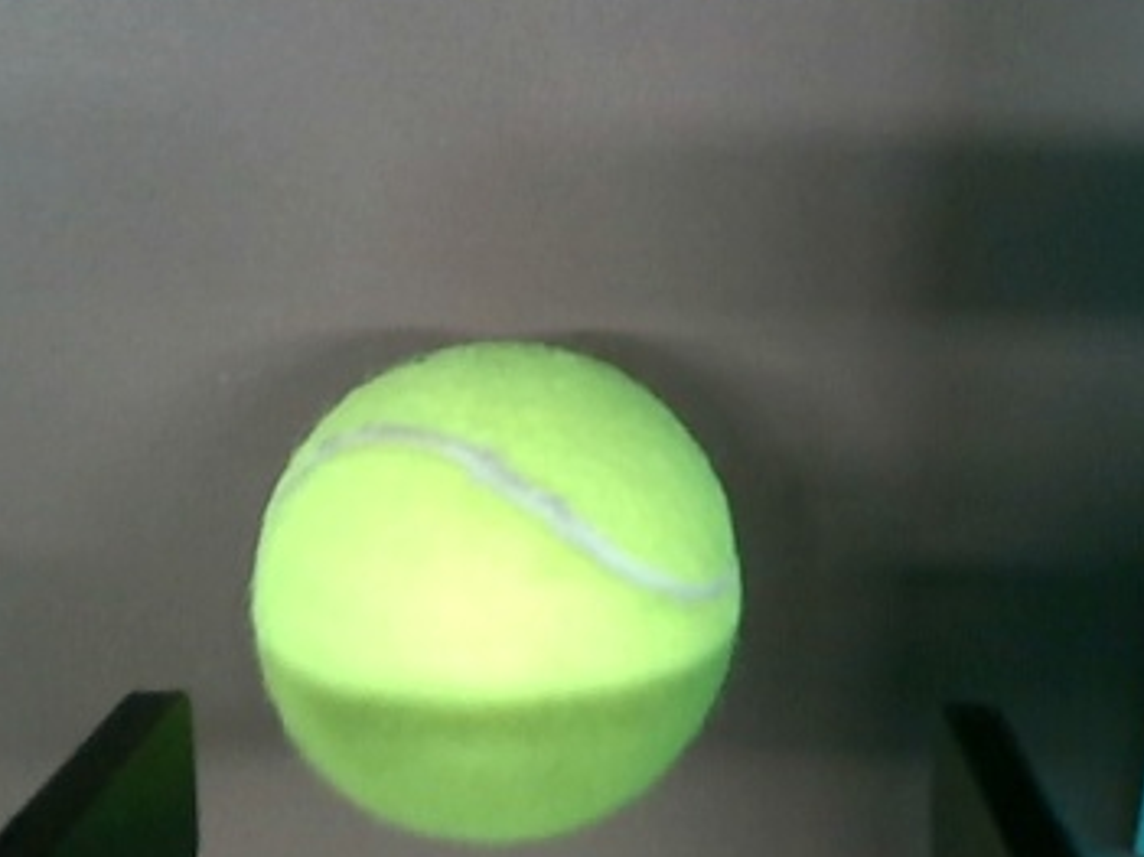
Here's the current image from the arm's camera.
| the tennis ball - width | 61 mm |
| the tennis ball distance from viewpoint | 146 mm |
